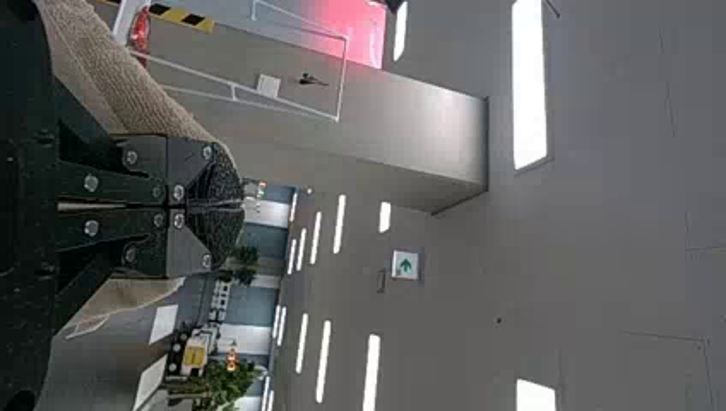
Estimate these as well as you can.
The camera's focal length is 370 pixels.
[request] Give the depth of the spot at pixel (666, 41) relative to the camera. (Unit: m) No need to be exact.
[reply] about 1.5 m
[request] Give the depth of the spot at pixel (300, 357) relative to the camera. (Unit: m) No need to be exact.
[reply] about 7.8 m
[request] Give the depth of the spot at pixel (377, 256) relative to the camera. (Unit: m) No need to be exact.
[reply] about 4.5 m
